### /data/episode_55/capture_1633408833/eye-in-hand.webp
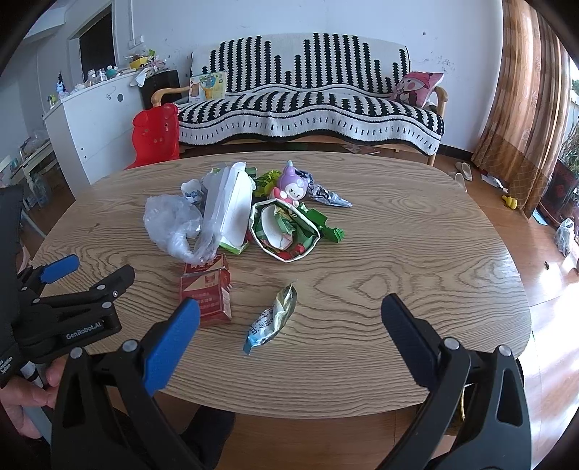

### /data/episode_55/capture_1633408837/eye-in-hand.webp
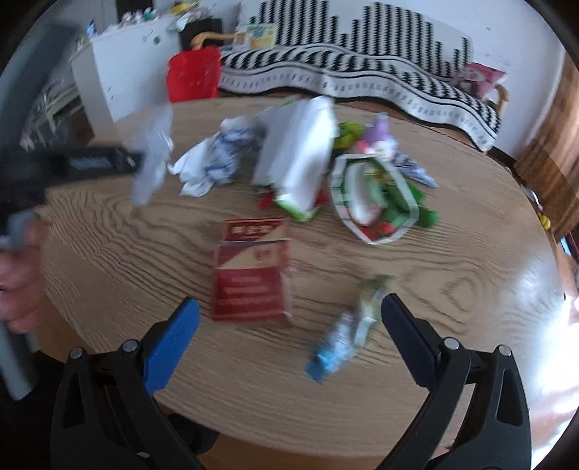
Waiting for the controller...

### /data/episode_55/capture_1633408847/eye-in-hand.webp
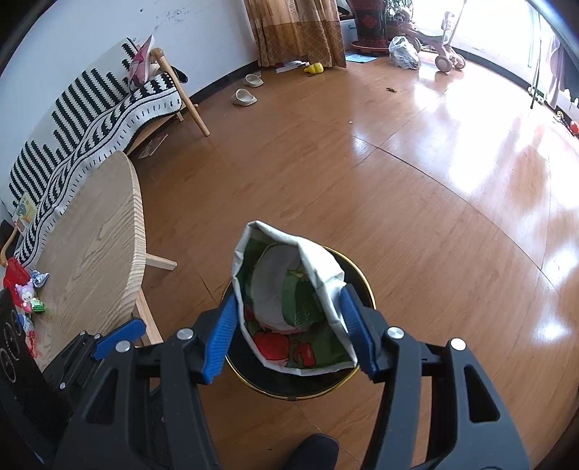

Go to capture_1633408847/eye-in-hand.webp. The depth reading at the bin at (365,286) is two hundred ninety-seven millimetres.
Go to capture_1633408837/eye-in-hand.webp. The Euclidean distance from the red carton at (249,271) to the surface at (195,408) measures one hundred twenty millimetres.
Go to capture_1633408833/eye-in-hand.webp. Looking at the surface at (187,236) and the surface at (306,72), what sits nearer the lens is the surface at (187,236).
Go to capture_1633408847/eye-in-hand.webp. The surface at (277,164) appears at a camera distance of eight hundred thirty-eight millimetres.
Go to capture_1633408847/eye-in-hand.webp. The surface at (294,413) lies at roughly four hundred fourteen millimetres from the camera.
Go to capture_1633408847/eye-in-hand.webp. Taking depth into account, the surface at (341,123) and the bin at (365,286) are eight hundred thirty-eight millimetres apart.
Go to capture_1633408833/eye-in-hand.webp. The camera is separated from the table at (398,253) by two hundred ninety-four millimetres.
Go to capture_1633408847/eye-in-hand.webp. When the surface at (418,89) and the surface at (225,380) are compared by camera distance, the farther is the surface at (418,89).
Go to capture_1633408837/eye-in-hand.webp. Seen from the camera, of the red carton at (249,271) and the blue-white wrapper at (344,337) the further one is the red carton.
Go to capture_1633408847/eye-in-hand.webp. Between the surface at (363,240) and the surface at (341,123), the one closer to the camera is the surface at (363,240).
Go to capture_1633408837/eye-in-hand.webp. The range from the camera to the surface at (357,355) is one hundred forty-six millimetres.
